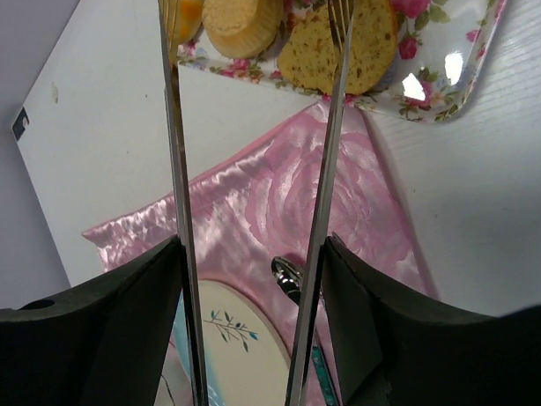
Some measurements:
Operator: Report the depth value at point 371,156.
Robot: 0.246 meters.
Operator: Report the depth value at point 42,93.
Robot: 0.602 meters.
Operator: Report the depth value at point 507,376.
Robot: 0.040 meters.
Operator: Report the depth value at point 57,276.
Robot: 0.780 meters.
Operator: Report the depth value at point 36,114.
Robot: 0.642 meters.
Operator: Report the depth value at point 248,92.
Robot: 0.318 meters.
